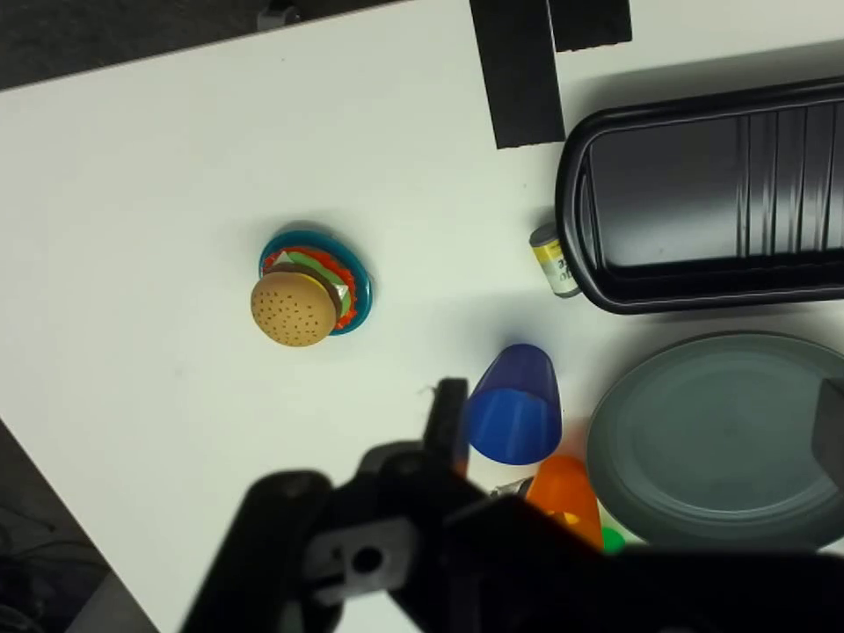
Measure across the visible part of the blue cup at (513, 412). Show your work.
Actual span ≈ 9.5 cm
Endpoints: (506, 348), (519, 464)
Span in the image = √((519 − 506)² + (464 − 348)²) = 117 px
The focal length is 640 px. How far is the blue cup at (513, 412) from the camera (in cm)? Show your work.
Depth = focal length × actual span ÷ span in the image = 640 × 9.5 ÷ 117 = 52.0 cm
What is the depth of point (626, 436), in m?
0.57
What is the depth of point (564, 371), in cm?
56.4
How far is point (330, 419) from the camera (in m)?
0.63
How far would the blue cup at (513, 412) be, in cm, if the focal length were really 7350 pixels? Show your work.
Depth = focal length × actual span ÷ span in the image = 7350 × 9.5 ÷ 117 = 596.8 cm
